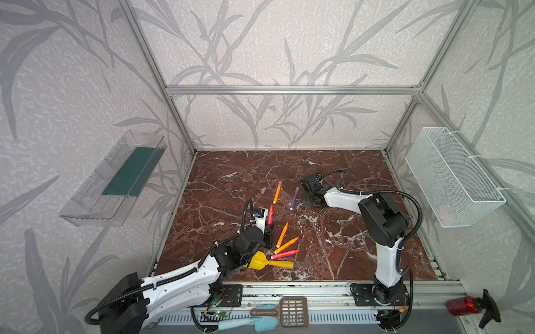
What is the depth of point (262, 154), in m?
1.22
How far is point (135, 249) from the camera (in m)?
0.80
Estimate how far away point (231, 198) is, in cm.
102.8
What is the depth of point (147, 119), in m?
0.88
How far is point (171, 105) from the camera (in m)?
1.00
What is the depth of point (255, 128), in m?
1.17
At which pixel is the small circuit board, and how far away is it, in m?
(220, 312), 0.718 m
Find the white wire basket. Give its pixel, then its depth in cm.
(452, 198), 78.5 cm
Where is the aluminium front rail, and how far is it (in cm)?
(443, 304), 74.0 cm
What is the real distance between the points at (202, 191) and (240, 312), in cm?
57.6
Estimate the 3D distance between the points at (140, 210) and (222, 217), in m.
0.33
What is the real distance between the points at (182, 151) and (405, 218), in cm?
113.1
